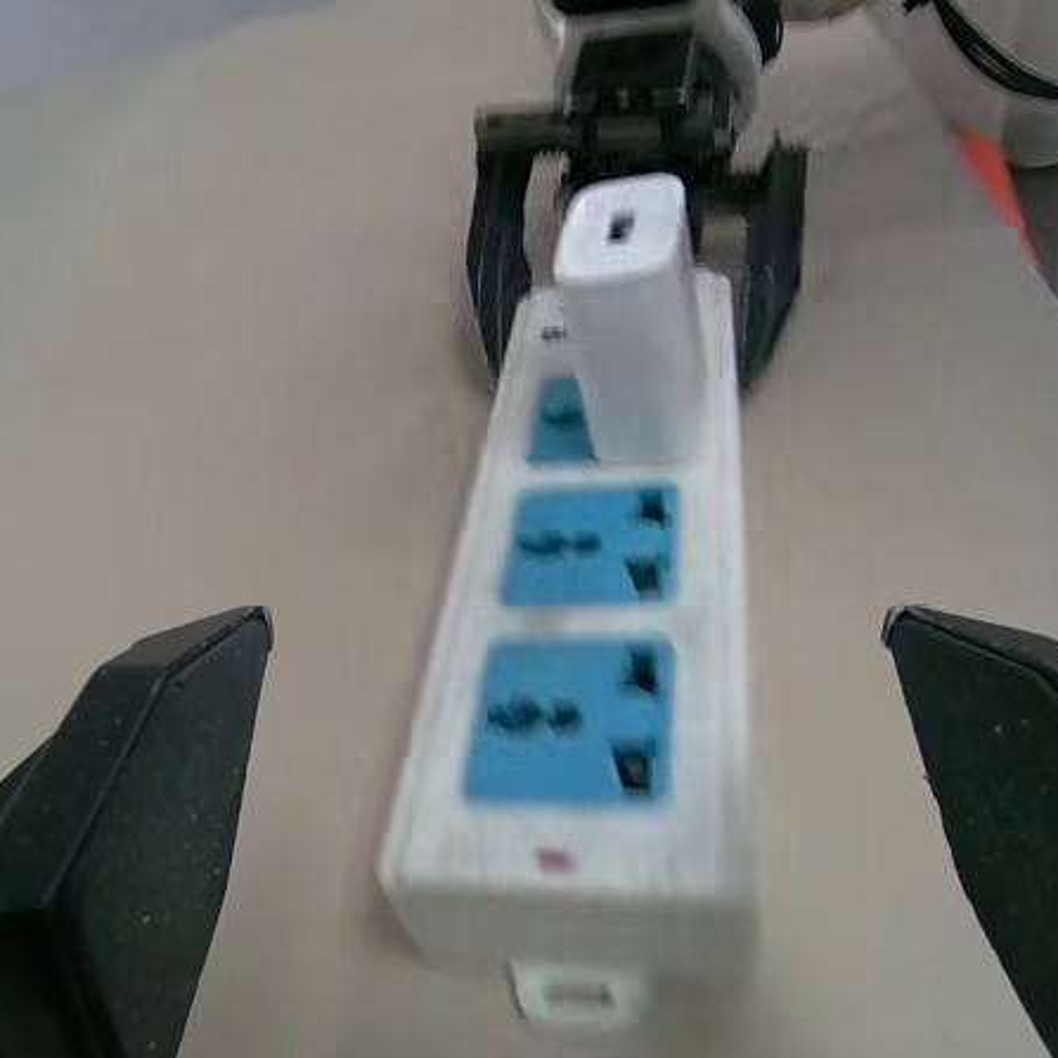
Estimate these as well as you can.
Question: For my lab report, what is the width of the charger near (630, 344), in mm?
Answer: 25 mm

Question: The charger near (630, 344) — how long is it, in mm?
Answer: 57 mm

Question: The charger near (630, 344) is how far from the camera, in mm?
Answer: 176 mm

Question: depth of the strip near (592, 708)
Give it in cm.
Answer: 15.7 cm

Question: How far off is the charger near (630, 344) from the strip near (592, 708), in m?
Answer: 0.069 m

